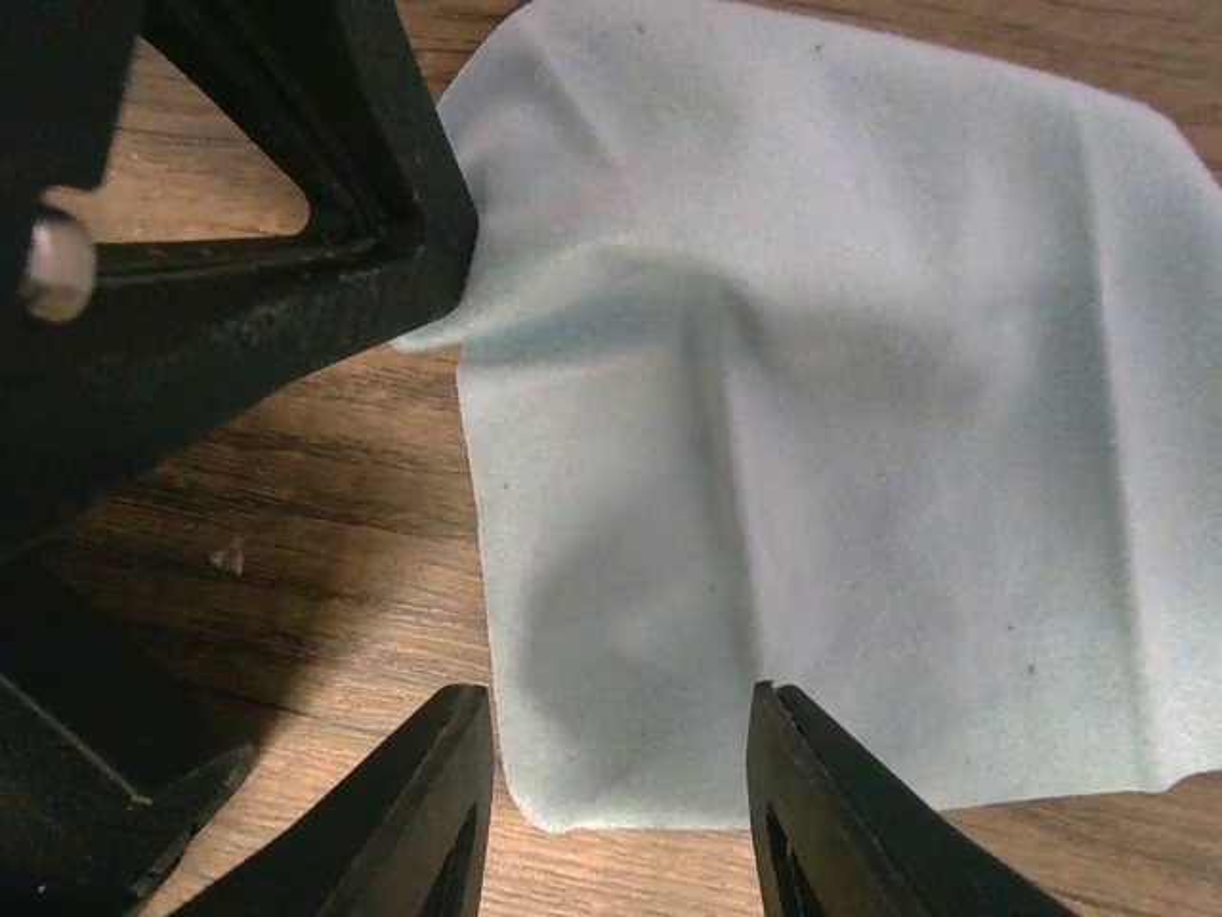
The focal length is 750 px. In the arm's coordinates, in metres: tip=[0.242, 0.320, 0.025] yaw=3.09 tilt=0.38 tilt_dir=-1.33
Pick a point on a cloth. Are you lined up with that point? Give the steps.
Cloth: at (837, 319)
Spot straight below the gripper: (630, 689)
Gap right in the image: about 0.027 m
Gap up in the image: about 0.052 m
Image right, in the arm's axes = (cos(yaw), sin(yaw)) = (cos(3.09), sin(3.09)) = (-0.999, 0.052)
Image up, in the arm's axes = (-sin(yaw), cos(yaw)) = (-0.052, -0.999)
Move = gap right * image right + gap up * image up = 0.027 * (-0.999, 0.052) + 0.052 * (-0.052, -0.999) = (-0.030, -0.051) m
Goal = tip + move = (0.242, 0.320) + (-0.030, -0.051) = (0.212, 0.269) m
Length of the move = sqrt((-0.030)^2 + (-0.051)^2) = 0.059 m
Lined up (within 0.02 m)? 0.059 >= 0.02, so no
